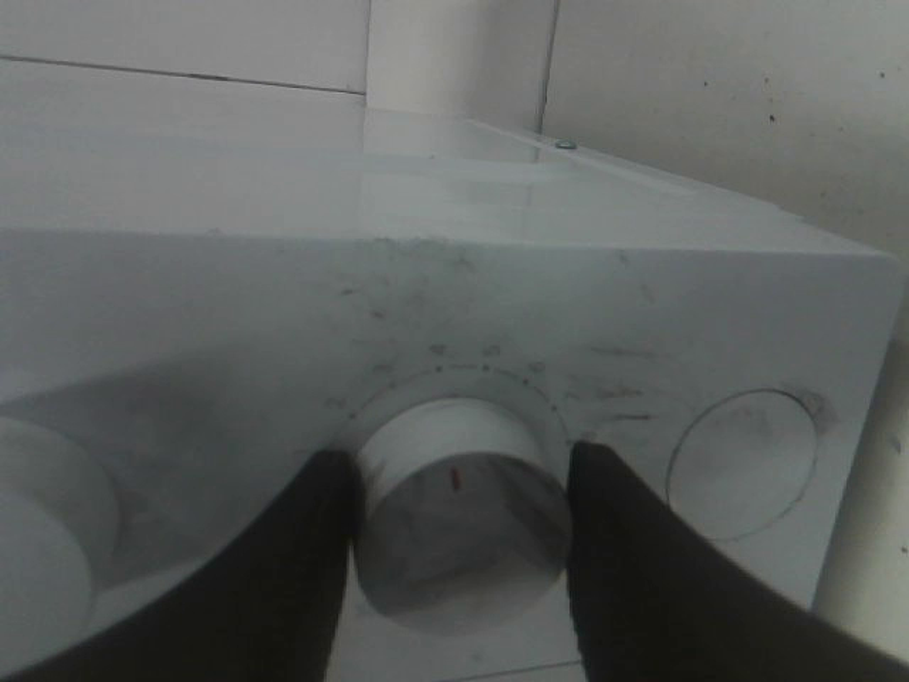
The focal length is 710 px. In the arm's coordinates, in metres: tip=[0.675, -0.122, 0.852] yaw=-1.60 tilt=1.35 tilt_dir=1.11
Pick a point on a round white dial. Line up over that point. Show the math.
Round white dial: pixel (460, 517)
Spot straight below the gripper: (455, 497)
Error right in the picture ≈ 0.008 m
Error up in the picture ≈ -0.002 m
Picture right, in the arm's axes = (cos(yaw), sin(yaw)) = (cos(-1.60), sin(-1.60)) = (-0.029, -1.000)
Picture up, in the arm's axes = (-sin(yaw), cos(yaw)) = (1.000, -0.029)
Move = error right · picture right + error up · picture up = 0.008 · (-0.029, -1.000) + (-0.002) · (1.000, -0.029) = (-0.002, -0.008) m
Target = tip + move = (0.675, -0.122) + (-0.002, -0.008) = (0.673, -0.130) m
Length of the move = √((-0.002)² + (-0.008)²) = 0.008 m
Lined up to begin with (within 0.02 m)? 0.008 < 0.02, so yes
